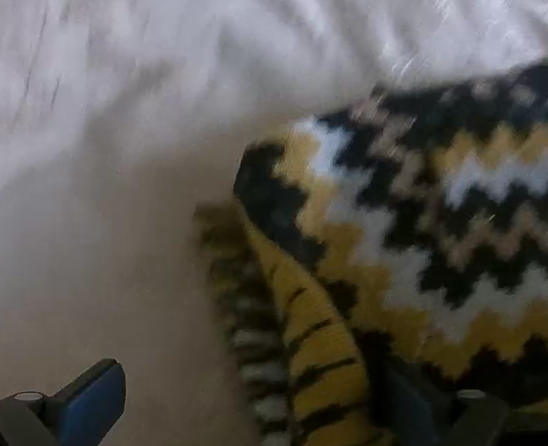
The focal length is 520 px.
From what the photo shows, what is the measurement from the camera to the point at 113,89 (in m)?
0.229

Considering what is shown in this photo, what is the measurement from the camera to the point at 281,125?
218 mm

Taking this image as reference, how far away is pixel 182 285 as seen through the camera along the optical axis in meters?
0.174

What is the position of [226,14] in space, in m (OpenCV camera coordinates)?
(-0.025, -0.114, 0.262)

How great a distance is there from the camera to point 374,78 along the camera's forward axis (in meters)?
0.236

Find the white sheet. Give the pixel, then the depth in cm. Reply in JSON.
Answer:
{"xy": [49, 67], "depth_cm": 23.7}

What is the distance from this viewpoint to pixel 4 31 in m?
0.252

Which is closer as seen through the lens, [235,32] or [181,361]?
[181,361]

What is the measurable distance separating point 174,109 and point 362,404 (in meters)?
0.153

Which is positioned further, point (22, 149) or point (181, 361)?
point (22, 149)

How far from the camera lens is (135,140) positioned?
0.211 metres

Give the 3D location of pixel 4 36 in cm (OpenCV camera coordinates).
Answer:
(-15.3, -11.0, 24.9)

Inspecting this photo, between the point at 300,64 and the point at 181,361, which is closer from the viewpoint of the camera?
the point at 181,361

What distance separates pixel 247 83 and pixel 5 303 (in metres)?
0.144

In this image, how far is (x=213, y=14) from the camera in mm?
262

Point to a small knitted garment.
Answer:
(496,219)

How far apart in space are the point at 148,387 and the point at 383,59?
0.621 feet

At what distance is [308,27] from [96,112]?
0.390 ft

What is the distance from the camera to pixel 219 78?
0.233 metres
